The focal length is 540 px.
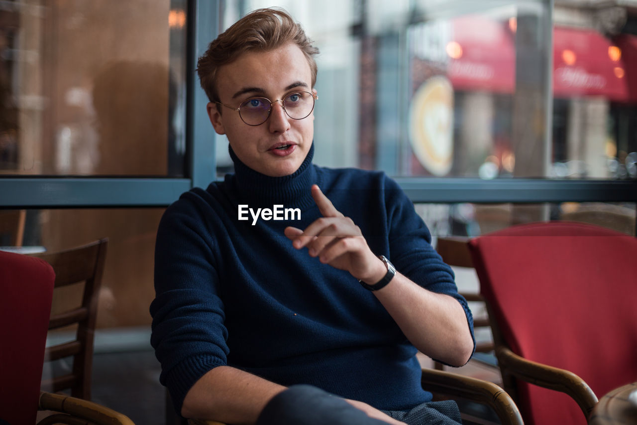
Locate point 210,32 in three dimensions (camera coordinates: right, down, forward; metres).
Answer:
(-0.34, -0.56, 1.68)

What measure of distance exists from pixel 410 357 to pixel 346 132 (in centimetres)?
550

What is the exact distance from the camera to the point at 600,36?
293 cm

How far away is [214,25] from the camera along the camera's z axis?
169 centimetres

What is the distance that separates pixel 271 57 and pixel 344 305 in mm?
536

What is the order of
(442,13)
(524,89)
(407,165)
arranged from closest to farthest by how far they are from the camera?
1. (524,89)
2. (442,13)
3. (407,165)

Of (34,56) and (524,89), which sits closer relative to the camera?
(34,56)

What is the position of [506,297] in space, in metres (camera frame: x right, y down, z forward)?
(0.50, 0.23, 1.45)

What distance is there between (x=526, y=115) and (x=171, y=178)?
6.94ft

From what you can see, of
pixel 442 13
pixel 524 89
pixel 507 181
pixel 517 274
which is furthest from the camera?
pixel 442 13

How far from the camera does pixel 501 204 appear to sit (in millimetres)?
2297

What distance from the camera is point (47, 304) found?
3.73 feet

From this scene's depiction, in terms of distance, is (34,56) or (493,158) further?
(493,158)

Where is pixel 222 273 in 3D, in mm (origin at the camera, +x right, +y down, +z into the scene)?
(-200, 126, 1129)

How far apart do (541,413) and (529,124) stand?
1.97 metres

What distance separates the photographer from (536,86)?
9.54 feet

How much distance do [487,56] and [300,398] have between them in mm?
5483

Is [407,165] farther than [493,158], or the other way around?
[407,165]

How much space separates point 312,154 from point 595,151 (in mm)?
2296

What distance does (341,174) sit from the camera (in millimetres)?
1252

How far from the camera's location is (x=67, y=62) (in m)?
1.72

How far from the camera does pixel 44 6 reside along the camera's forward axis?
170 cm

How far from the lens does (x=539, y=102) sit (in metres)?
2.91
